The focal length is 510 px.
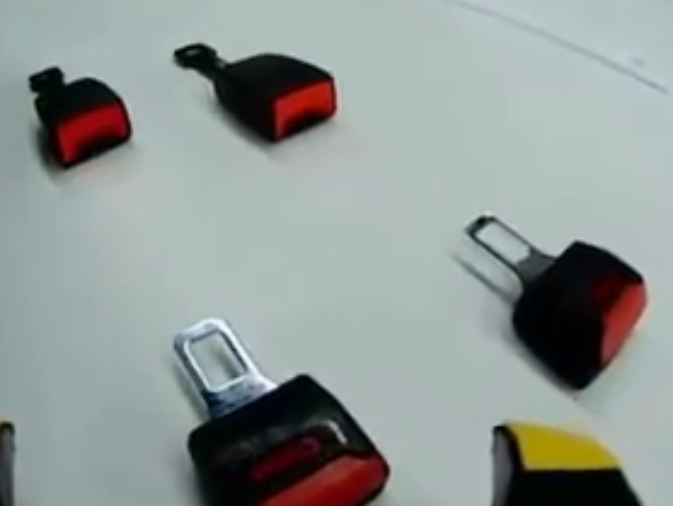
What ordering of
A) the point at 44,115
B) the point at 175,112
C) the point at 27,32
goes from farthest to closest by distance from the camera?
the point at 27,32
the point at 175,112
the point at 44,115

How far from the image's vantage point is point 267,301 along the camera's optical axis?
0.210 metres

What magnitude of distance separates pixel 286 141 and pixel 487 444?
0.196m

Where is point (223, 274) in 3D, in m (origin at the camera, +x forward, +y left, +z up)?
(0.219, 0.049, -0.010)

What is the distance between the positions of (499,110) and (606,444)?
228mm

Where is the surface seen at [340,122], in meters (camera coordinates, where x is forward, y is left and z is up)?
(0.305, -0.004, 0.079)

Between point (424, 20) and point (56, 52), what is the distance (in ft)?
1.119

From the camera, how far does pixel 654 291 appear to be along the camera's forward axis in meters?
0.221

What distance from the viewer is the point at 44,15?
0.460 meters

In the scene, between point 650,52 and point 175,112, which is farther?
point 650,52

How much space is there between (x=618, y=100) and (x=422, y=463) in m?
0.327

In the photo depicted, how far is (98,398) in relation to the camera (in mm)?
172

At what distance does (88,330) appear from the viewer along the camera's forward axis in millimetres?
193

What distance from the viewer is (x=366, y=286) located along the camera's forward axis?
0.219 m

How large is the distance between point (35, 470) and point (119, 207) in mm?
143

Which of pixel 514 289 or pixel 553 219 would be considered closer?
pixel 514 289

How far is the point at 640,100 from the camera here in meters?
0.354

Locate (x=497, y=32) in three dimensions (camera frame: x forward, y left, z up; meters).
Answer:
(0.424, -0.156, 0.194)

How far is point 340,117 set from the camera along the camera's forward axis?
30.9 cm

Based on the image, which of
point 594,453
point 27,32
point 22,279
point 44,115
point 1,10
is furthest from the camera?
point 1,10

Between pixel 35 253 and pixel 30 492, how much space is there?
12.5cm

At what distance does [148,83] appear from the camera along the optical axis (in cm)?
33.7

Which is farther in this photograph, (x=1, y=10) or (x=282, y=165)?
(x=1, y=10)
